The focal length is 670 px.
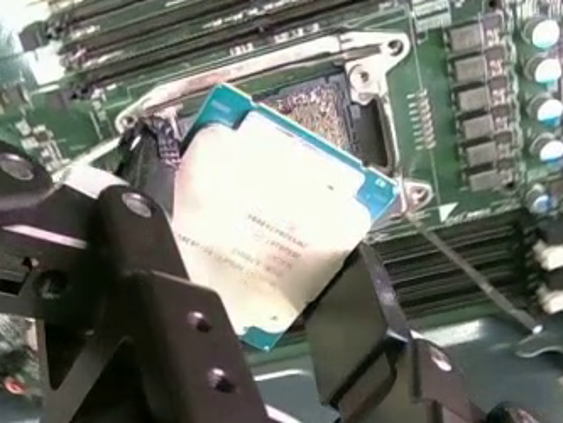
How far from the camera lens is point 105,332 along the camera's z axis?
0.09 metres

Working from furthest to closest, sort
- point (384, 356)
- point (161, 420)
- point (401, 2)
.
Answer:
point (401, 2) > point (384, 356) > point (161, 420)

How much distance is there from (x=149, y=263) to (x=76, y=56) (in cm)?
14.2

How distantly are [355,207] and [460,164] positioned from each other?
0.376 ft

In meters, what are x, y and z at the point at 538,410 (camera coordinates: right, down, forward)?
(0.090, 0.070, 0.240)

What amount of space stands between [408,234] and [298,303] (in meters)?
0.11

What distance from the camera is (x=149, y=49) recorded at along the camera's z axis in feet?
0.74

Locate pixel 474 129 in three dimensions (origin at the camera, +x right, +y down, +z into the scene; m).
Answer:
(0.065, -0.027, 0.239)

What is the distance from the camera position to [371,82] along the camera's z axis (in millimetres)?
230

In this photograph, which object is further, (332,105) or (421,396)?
(332,105)

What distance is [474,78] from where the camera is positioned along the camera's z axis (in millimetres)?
235

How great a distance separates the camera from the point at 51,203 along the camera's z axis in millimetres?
110

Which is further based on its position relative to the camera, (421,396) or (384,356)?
(384,356)

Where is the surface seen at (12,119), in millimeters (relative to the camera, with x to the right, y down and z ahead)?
(-97, -33, 236)

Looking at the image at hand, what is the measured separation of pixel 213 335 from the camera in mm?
88

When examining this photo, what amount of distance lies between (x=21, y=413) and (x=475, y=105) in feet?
0.78

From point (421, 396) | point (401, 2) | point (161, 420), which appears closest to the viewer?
point (161, 420)

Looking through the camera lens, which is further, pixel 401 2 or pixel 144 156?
pixel 401 2

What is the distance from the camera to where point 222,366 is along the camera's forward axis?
0.08 metres

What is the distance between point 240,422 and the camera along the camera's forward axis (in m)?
0.07

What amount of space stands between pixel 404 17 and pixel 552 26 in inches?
1.76

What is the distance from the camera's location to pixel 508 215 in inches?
10.30

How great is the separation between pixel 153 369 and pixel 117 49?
0.17 meters
